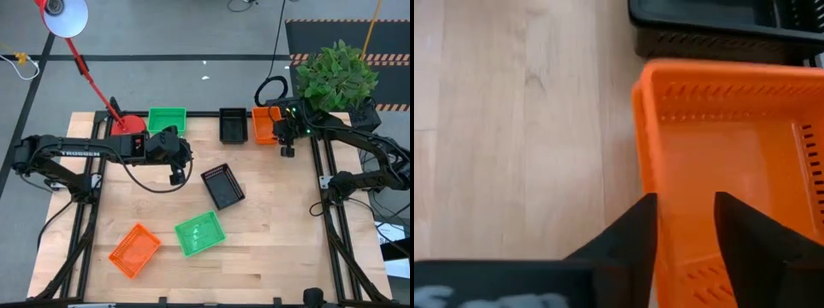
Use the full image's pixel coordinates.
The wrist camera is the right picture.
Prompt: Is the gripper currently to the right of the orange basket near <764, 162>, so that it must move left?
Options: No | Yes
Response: No

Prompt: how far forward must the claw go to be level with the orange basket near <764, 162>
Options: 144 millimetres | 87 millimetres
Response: 87 millimetres

